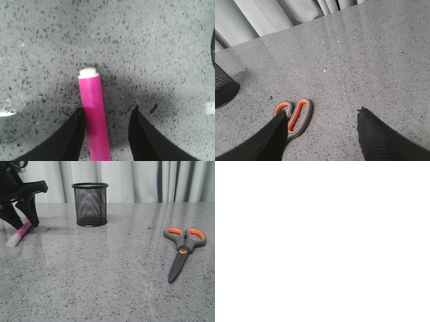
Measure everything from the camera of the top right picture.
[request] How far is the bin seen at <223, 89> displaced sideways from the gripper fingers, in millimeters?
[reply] 235 millimeters left
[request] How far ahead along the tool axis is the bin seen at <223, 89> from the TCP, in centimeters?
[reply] ~26.4 centimeters
